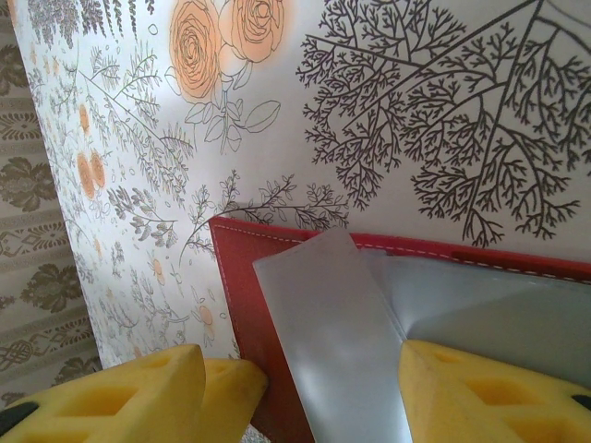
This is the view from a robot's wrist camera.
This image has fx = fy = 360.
> Work out how far the card holder seen at (235, 278) is from the camera's viewpoint.
1: 9.1 centimeters
2: 15.5 centimeters
3: 26.2 centimeters
4: 44.3 centimeters
2: 15.5 centimeters
> Work out how far the point at (373, 378) is from the camera's viewpoint.
1: 7.5 centimeters
2: 15.6 centimeters
3: 10.8 centimeters
4: 22.5 centimeters
3: 10.8 centimeters
> Work out how far the point at (499, 249) is from the camera's viewpoint.
1: 22.8 centimeters
2: 15.8 centimeters
3: 7.7 centimeters
4: 11.0 centimeters
3: 7.7 centimeters
> Work out how far the point at (295, 354) is from the camera's viewpoint.
1: 8.4 centimeters
2: 13.1 centimeters
2: 13.1 centimeters
